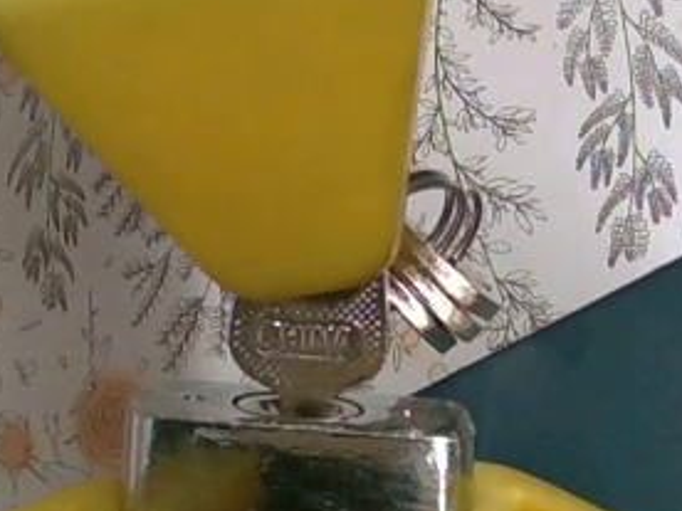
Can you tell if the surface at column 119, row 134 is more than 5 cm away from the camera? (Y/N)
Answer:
Y.
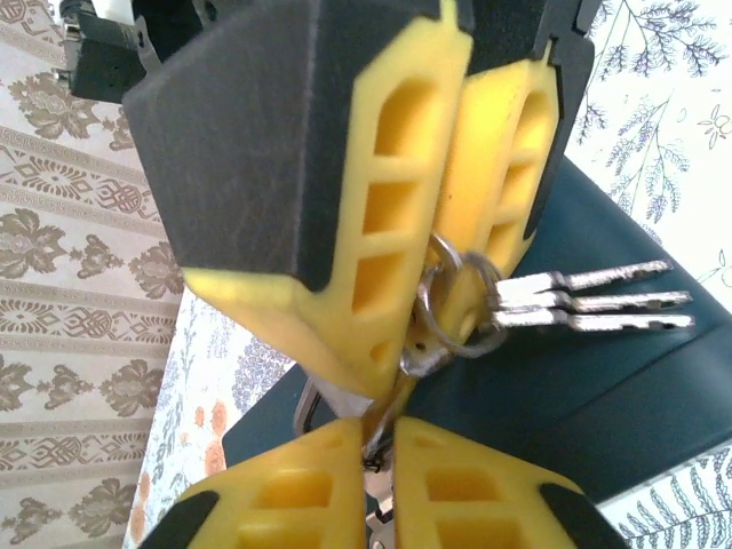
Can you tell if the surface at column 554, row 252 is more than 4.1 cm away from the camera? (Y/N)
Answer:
Y.
